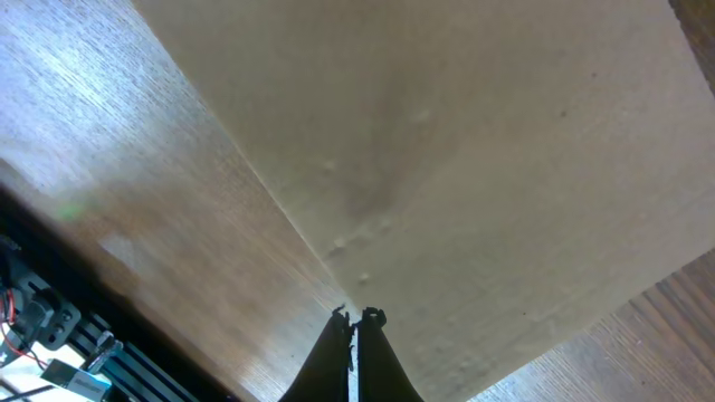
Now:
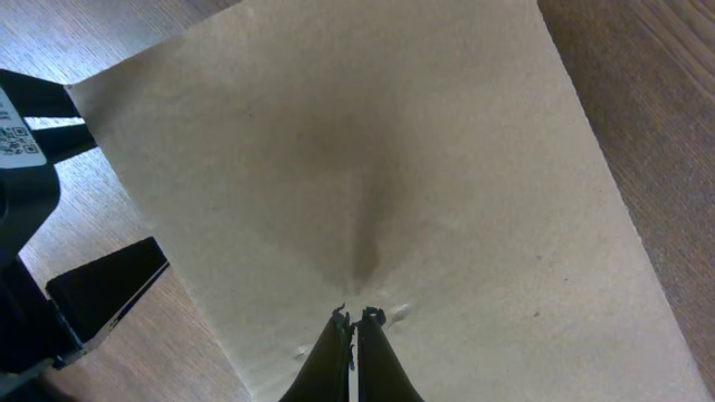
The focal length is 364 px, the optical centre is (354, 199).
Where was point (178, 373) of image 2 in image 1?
[216, 270]
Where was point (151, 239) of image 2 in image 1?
moved
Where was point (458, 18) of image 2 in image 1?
out of view
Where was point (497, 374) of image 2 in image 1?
[531, 184]
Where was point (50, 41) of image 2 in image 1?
out of view
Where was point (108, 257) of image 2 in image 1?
moved
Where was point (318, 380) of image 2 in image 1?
on the gripper
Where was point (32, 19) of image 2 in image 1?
out of view
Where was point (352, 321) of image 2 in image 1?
on the gripper
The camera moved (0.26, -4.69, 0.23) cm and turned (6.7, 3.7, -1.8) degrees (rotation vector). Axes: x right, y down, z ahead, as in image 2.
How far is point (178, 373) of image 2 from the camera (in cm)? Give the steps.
Same point in image 1: (216, 270)
Lens distortion: small
With the camera's turn undone = (216, 270) rotated by (-6.7, -3.7, 1.8) degrees = (181, 313)
Disparity in y = 313 - 373 = -60 px
Pixels from centre = 313 - 199 = 114 px
Depth = (focal length * move down - pixels from centre * move ahead) / disparity = (364 * (-4.69) - 114 * 0.23) / (-60) = (-1707.16 - 26.22) / (-60) = -1733.38 / (-60) = 28.9 cm
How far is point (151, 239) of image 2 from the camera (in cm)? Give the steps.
Same point in image 1: it moved, so can't triangulate
Depth: about 14.0 cm
